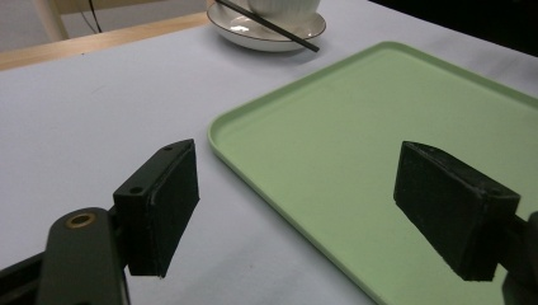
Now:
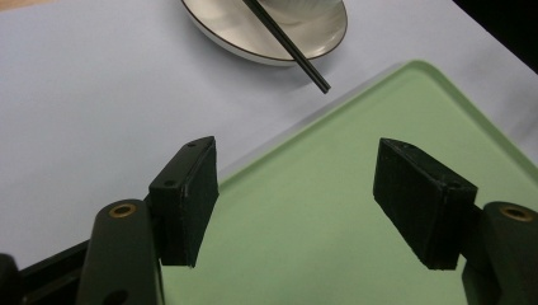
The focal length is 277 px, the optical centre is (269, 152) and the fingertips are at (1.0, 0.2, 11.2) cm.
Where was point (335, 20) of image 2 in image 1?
[317, 23]
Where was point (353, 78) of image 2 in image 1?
[339, 56]
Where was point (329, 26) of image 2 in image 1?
[313, 27]
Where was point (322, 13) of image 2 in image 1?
[306, 19]
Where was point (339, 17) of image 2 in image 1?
[318, 20]
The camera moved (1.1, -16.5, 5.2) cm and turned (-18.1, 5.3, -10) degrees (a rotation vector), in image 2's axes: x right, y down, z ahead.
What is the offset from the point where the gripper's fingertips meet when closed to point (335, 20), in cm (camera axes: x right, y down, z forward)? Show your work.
Match in image 1: (317, 23)
Lens distortion: small
Corrected for the turn = (317, 23) rotated by (18.1, -5.3, 10) degrees = (334, -91)
Shift in y = -91 - 20 = -111 px
Pixels from centre = -91 - 152 = -243 px
Depth = (focal length * move down - pixels from centre * move ahead) / shift = (277 * (-16.5) - (-243) * 5.2) / (-111) = (-4570.5 - (-1263.6)) / (-111) = -3306.9 / (-111) = 29.8 cm
Right of the camera = (x - centre x) * depth / focal length = (335 - 269) * 29.8 / 277 = 7.1 cm
Down from the camera = (y - centre y) * depth / focal length = (20 - 152) * 29.8 / 277 = -14.2 cm
Offset = (right, down, depth) - fingertips = (7.1, -14.2, 29.8) - (1.0, 0.2, 11.2) = (6.1, -14.4, 18.6) cm
Would closing now pinch that exact spot? no
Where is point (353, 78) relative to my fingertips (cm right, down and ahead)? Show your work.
Match in image 1: (339, 56)
Lens distortion: small
Corrected for the turn = (339, 56) rotated by (18.1, -5.3, 10) degrees = (348, -39)
Shift in y = -39 - 78 = -117 px
Pixels from centre = -39 - 152 = -191 px
Depth = (focal length * move down - pixels from centre * move ahead) / shift = (277 * (-16.5) - (-191) * 5.2) / (-117) = (-4570.5 - (-993.2)) / (-117) = -3577.3 / (-117) = 30.6 cm
Right of the camera ~ 9.4 cm
Down from the camera ~ -8.3 cm
Offset = (right, down, depth) - fingertips = (9.4, -8.3, 30.6) - (1.0, 0.2, 11.2) = (8.4, -8.5, 19.4) cm
Would closing now pinch that exact spot? no
